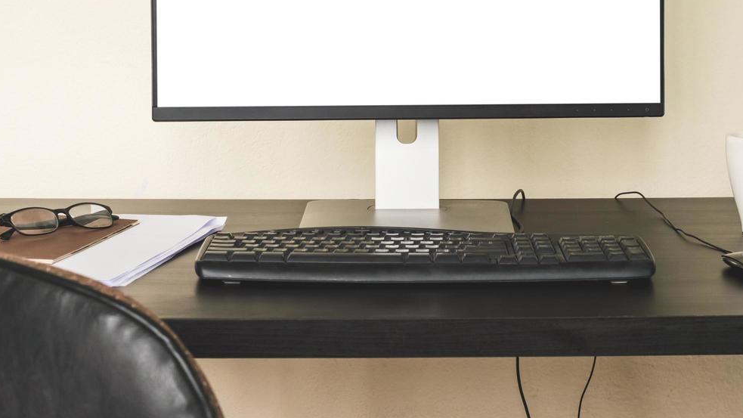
Input: From the image, estimate how long the black keyboard @ [421, 256] really is.
A: 16.4 inches
B: 35.1 inches
C: 74.9 inches
Output: A
Input: What's the camera depth reading for the brown leather notebook @ [33, 243]?
A: 326.0 inches
B: 168.5 inches
C: 45.0 inches
D: 87.1 inches
Output: C
Input: I'm wondering how far the monitor stand @ [409, 191] is from the eyeglasses @ [55, 219].
A: 15.0 inches
B: 7.8 inches
C: 29.0 inches
Output: A
